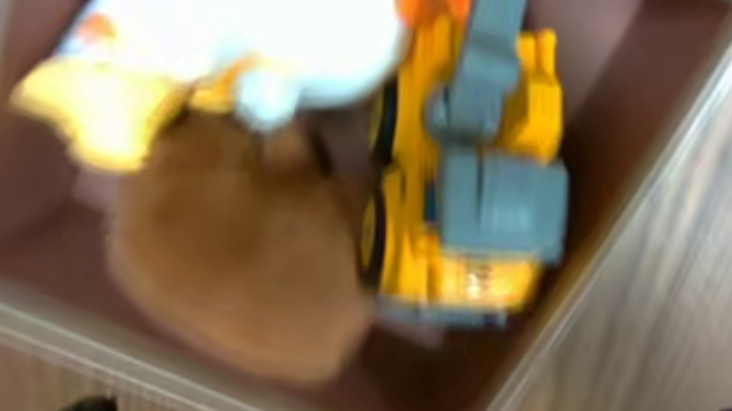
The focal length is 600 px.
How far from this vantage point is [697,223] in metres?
0.27

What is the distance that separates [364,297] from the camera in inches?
8.56

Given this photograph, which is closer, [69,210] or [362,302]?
[362,302]

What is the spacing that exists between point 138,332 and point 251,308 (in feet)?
0.13

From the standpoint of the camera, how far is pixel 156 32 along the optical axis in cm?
19.4

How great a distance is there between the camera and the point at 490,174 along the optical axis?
6.47 inches

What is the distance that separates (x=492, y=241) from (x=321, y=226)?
72 millimetres

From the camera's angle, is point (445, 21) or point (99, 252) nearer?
point (445, 21)

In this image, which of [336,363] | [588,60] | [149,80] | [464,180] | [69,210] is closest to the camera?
[464,180]

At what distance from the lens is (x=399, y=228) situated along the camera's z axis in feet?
0.65

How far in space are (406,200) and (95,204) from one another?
0.522 feet

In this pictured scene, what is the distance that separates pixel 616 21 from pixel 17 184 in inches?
9.59

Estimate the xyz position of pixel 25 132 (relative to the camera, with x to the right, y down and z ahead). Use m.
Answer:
(-0.123, -0.026, 0.228)

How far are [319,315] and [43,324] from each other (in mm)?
92

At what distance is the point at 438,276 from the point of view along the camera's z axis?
0.20 metres

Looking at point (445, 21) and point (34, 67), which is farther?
point (34, 67)

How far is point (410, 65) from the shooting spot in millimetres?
189

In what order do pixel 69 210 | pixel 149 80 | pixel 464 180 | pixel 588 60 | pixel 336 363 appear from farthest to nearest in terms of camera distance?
1. pixel 69 210
2. pixel 588 60
3. pixel 336 363
4. pixel 149 80
5. pixel 464 180

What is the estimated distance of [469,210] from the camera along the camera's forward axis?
0.544 feet

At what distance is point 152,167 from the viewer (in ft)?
0.69

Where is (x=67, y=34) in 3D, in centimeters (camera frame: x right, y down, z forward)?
(-10.1, -5.8, 21.3)

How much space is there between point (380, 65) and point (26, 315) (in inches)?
5.68

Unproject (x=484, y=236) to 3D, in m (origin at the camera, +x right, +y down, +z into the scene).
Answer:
(0.034, 0.009, 0.167)
